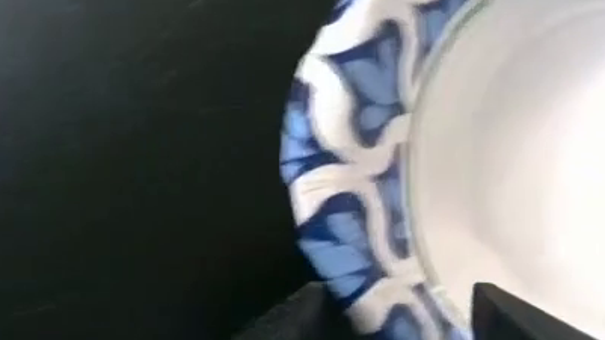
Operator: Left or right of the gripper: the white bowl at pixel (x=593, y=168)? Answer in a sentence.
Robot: The answer is right.
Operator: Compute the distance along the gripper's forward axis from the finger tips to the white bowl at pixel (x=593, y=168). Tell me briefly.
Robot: 4.0 centimeters ahead.
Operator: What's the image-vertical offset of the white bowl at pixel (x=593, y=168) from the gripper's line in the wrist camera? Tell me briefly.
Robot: 2.1 centimeters up relative to the gripper axis.
